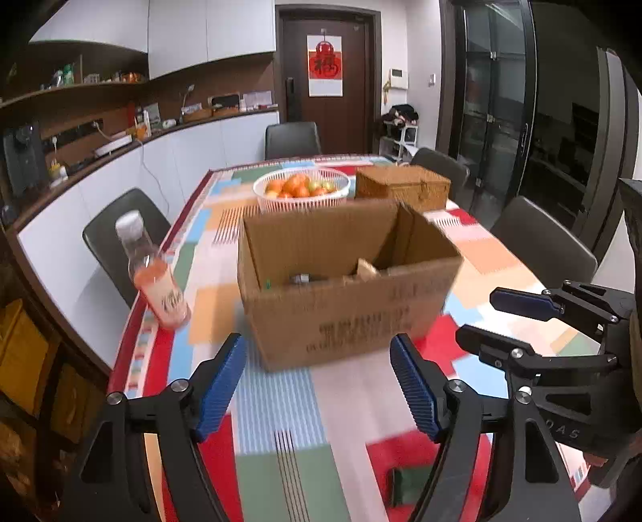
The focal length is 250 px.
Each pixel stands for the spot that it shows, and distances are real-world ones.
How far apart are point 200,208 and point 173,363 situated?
1.834 feet

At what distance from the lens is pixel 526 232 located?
53.3cm

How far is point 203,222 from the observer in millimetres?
633

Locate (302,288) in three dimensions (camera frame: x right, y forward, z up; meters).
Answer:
(-0.013, 0.207, -0.013)

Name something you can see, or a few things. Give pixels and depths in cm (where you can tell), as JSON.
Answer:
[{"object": "small green packet", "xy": [407, 486]}, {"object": "open cardboard box", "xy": [344, 297], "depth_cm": 22.4}, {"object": "woven lidded box", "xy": [403, 186], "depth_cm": 56.9}]

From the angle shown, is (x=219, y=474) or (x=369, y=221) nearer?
(x=219, y=474)

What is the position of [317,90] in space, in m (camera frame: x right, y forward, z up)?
(-0.009, 1.900, 1.760)

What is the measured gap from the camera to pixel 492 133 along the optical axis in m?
1.18

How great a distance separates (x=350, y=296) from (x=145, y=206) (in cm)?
91.2

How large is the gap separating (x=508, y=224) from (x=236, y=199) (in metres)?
0.87

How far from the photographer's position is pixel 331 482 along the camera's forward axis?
0.19 m

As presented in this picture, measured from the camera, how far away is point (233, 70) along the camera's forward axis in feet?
4.86

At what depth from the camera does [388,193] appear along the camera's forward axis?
1.857ft

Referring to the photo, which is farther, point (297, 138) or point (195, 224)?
point (297, 138)

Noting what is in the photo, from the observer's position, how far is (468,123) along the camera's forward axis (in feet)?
4.54

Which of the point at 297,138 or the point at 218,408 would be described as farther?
the point at 297,138

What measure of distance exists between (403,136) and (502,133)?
972 mm

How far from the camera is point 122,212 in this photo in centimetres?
64.3
